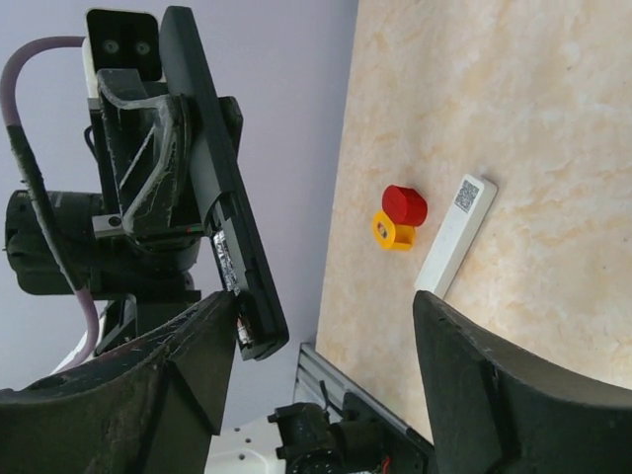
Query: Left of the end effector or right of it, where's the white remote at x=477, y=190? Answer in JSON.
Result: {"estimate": "right"}
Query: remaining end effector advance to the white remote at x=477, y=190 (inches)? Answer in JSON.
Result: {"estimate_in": 9.3}
